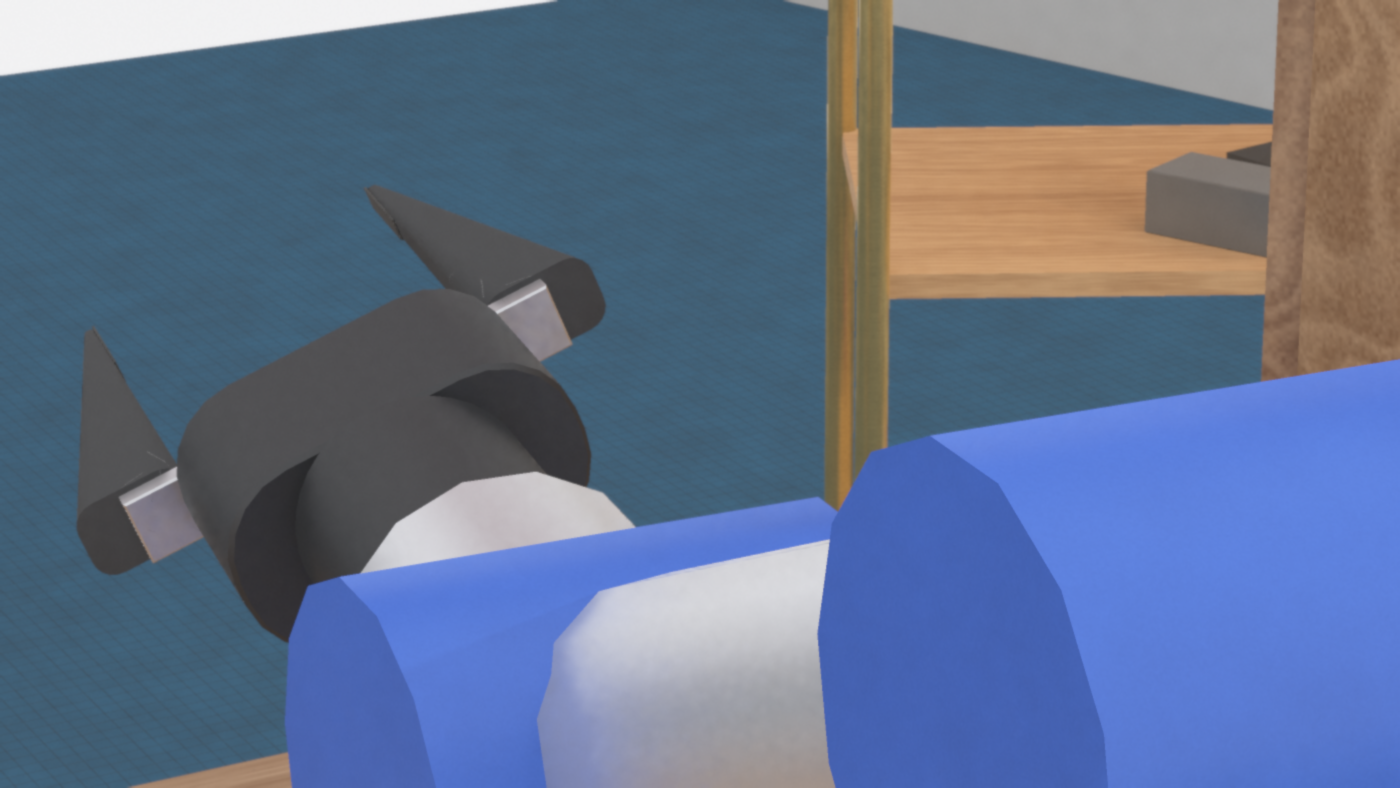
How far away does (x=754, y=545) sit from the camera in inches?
31.52

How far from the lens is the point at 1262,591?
58.1 centimetres

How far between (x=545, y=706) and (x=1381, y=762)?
8.54 inches

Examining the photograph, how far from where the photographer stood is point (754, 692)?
0.69 metres

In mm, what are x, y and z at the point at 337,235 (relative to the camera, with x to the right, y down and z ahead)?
(-410, -179, 4639)

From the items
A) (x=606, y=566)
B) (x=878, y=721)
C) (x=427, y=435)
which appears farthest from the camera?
(x=427, y=435)

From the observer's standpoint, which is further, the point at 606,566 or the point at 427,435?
the point at 427,435

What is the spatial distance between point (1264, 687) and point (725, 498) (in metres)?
3.28

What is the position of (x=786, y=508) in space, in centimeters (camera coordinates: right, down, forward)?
(1.7, 2.3, 81.9)

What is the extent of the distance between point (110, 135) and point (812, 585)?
4.41 meters

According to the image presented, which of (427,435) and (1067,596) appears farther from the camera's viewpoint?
(427,435)

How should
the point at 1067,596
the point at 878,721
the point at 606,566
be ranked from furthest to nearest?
the point at 606,566, the point at 878,721, the point at 1067,596

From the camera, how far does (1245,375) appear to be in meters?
4.18

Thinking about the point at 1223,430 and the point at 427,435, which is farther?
the point at 427,435

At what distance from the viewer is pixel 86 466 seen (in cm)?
99.7

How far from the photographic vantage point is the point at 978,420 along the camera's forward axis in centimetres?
405.4

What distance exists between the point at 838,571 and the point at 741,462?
10.849 ft

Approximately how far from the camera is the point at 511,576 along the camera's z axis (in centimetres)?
78.6

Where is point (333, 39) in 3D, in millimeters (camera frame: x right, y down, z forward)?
(-489, -473, 5465)

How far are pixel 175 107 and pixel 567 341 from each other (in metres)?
4.22

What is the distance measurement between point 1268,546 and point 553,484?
0.973 feet

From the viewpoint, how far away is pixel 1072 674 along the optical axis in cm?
57.1

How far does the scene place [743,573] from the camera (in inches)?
28.63
